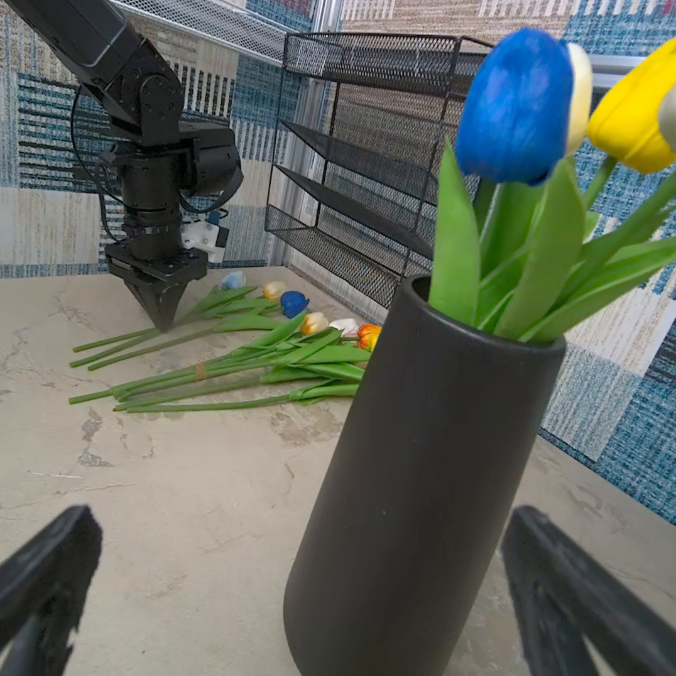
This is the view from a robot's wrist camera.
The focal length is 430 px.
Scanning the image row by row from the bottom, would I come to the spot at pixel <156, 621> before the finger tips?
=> Yes.
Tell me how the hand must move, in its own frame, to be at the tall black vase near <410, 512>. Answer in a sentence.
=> You'd move 48 mm right, 71 mm down and 60 mm forward.
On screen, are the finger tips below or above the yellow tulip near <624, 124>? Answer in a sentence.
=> In the frame, the finger tips are below the yellow tulip near <624, 124>.
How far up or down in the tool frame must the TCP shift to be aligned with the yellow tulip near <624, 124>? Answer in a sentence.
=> The gripper's vertical error to the yellow tulip near <624, 124>, expressed in its own frame, is 69 mm up.
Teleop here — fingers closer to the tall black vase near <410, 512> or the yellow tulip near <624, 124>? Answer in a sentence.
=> I'd say the tall black vase.
